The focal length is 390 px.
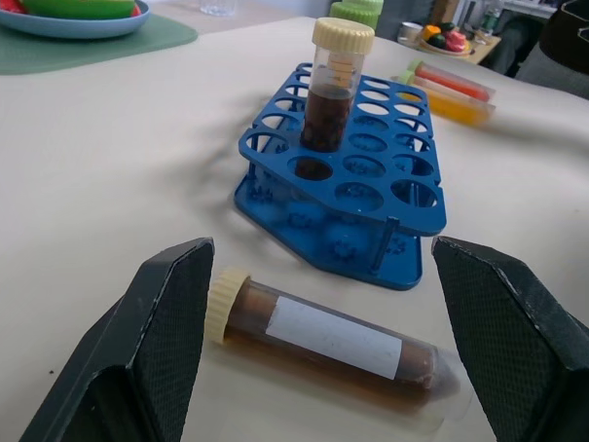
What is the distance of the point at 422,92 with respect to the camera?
0.378m

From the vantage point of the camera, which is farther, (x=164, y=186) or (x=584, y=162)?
(x=584, y=162)

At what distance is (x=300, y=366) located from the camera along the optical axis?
0.546 feet

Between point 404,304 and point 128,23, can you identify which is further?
point 128,23

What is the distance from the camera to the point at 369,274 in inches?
8.79

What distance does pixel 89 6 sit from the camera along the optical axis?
422mm

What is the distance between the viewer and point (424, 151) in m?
0.291

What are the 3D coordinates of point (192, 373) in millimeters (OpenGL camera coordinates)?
(-22, -33, -84)

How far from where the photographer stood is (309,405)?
16.1 cm

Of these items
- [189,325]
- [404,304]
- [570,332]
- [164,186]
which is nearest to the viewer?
[570,332]

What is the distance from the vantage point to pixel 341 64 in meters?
0.214

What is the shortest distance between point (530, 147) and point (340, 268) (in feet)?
1.091

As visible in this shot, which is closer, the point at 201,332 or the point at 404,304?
the point at 201,332

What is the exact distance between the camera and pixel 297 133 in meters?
0.260

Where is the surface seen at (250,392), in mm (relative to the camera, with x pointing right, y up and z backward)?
(-18, -73, -162)

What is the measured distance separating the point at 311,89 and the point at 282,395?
0.551 feet

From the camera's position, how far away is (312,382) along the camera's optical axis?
0.172 m

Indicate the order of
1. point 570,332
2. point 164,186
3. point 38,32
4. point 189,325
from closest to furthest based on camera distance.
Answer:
point 570,332 < point 189,325 < point 164,186 < point 38,32

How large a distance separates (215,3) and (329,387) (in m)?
0.706

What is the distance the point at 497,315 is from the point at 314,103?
0.600 feet

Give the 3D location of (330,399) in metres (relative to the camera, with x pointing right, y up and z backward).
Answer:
(0.016, -0.077, -0.166)

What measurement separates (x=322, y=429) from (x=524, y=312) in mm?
115

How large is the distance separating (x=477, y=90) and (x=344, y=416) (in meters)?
0.475
